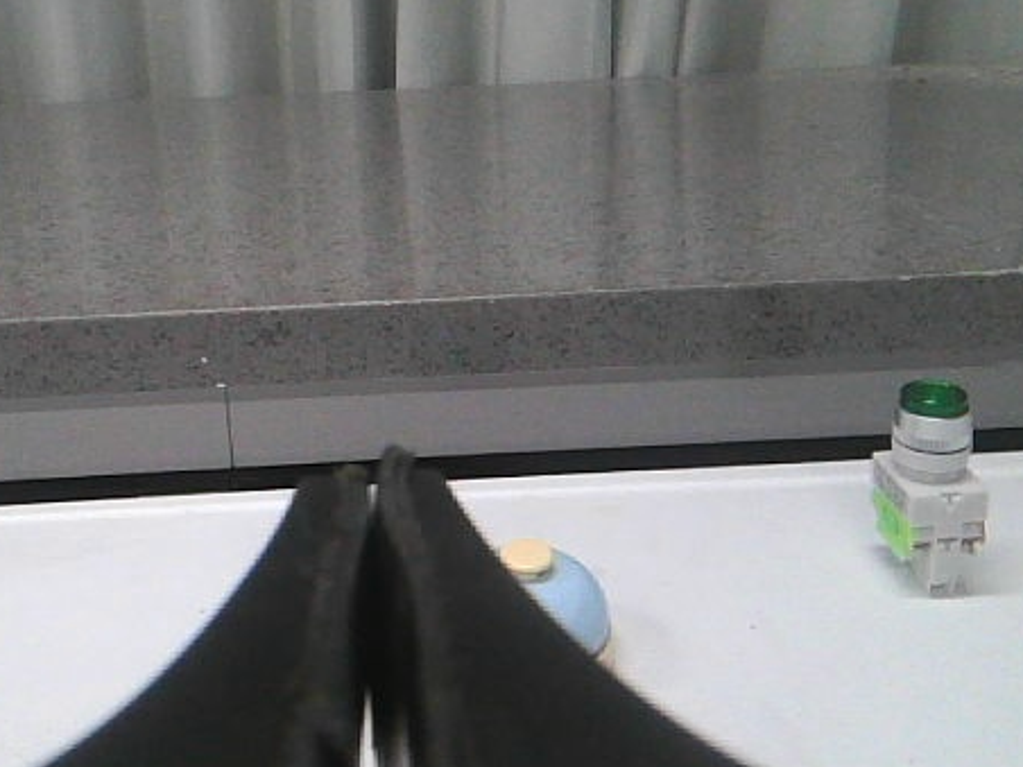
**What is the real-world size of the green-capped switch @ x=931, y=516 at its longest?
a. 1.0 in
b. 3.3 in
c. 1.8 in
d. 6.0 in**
b

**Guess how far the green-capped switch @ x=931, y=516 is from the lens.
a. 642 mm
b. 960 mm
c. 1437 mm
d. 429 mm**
d

